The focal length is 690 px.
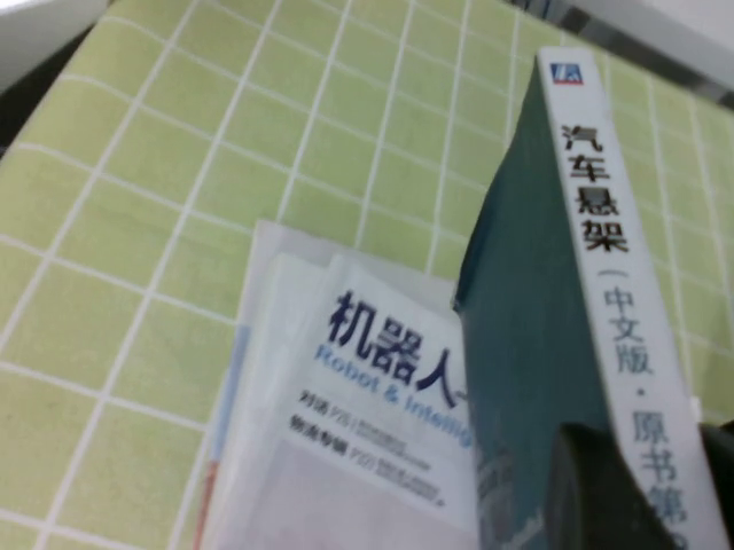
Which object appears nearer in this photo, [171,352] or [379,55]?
[171,352]

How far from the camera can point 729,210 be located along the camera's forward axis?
51.3cm

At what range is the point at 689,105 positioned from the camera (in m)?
0.579

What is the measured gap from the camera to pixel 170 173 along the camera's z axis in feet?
1.079

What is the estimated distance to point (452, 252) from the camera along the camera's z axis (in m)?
0.371

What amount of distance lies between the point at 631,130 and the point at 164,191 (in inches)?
14.17

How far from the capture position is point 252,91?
382 millimetres

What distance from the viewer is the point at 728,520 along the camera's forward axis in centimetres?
10.0

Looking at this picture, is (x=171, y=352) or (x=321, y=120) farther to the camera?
(x=321, y=120)

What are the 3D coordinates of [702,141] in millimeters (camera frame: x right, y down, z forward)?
(273, -113, 555)

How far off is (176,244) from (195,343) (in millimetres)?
47

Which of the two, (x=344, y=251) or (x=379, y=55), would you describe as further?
(x=379, y=55)

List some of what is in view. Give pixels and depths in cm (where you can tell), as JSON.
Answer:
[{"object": "book", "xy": [539, 344]}, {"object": "white magazine", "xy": [368, 389], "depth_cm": 31.6}, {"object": "cloth", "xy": [172, 229], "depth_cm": 31.3}]

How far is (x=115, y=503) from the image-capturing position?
249 mm

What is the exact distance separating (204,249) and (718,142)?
450mm

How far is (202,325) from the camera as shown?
30.0 centimetres

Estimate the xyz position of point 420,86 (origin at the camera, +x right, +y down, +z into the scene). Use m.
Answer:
(0.040, -0.126, 0.443)

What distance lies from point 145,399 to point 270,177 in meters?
0.132
